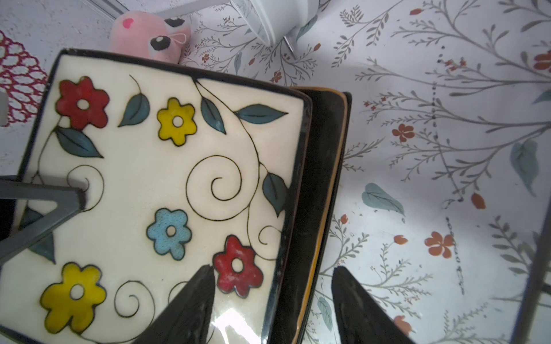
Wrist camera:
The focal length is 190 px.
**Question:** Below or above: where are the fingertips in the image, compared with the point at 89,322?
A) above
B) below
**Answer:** A

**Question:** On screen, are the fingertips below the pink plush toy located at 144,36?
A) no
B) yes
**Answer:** B

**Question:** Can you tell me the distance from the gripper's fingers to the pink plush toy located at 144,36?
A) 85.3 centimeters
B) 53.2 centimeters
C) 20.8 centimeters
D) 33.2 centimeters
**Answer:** D

